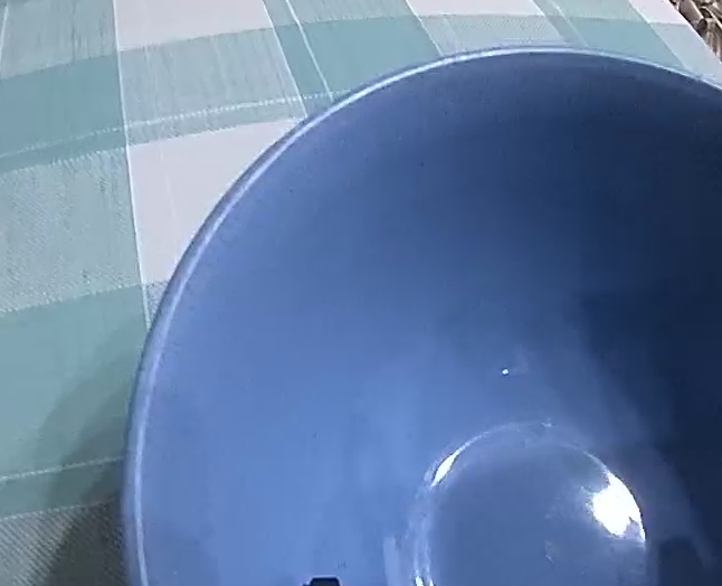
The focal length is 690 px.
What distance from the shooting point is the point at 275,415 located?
121mm

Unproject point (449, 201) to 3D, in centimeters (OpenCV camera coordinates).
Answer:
(1.9, -2.0, 14.7)

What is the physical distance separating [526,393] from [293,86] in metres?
0.181

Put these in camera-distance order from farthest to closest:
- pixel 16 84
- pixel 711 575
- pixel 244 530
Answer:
pixel 16 84 → pixel 711 575 → pixel 244 530

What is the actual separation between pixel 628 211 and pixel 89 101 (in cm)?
22.9

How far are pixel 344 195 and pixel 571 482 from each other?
97 millimetres

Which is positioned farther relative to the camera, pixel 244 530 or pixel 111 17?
pixel 111 17

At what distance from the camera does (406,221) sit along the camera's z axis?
143 mm

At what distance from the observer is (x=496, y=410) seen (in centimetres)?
17.1

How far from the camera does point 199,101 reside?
28.3 centimetres

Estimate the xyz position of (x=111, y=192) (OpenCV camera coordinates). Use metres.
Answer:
(-0.094, -0.041, 0.251)

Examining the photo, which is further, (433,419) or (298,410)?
(433,419)

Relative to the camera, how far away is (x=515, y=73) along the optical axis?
0.135 metres

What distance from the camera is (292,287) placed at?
4.89 inches

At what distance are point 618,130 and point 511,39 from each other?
21.3 cm

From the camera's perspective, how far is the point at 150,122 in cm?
27.4

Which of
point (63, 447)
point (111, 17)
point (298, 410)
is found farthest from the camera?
point (111, 17)

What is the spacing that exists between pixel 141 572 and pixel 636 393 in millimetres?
138

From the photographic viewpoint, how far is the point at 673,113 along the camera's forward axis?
137mm

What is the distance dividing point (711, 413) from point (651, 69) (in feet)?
0.288

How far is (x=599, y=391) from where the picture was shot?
6.79 inches

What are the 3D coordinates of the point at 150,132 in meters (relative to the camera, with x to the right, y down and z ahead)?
(-0.084, -0.069, 0.271)

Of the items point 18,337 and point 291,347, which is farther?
point 18,337
